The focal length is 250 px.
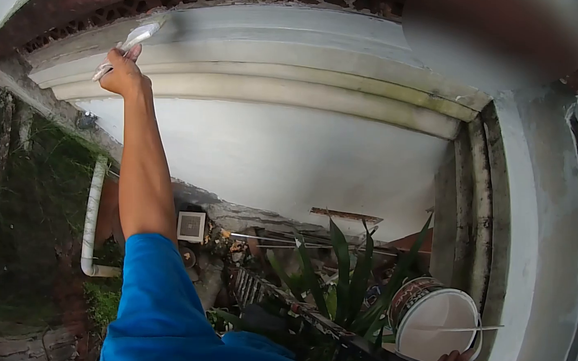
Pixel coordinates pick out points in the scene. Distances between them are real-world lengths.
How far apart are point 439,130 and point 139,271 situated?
78.8cm

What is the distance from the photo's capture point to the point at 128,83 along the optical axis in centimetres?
32.1

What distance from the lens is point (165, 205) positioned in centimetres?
33.2

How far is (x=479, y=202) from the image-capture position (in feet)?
1.522

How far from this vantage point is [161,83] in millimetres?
694

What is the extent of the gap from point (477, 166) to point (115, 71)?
0.788 m

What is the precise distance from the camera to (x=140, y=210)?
30.1cm

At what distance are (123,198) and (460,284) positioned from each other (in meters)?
0.734

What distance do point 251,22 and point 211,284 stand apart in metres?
2.873

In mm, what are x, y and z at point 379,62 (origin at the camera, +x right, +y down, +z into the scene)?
(202, -250, 471)

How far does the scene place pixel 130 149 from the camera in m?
0.310

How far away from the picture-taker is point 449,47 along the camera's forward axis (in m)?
0.414

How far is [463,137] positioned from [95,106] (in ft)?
5.069

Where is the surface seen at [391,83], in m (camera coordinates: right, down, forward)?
(0.245, -0.222, 0.519)

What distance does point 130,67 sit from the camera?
31.9cm

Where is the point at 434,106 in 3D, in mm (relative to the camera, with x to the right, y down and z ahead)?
(376, -183, 541)

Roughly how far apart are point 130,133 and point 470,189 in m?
0.779

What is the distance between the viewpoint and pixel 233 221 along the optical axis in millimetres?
2684
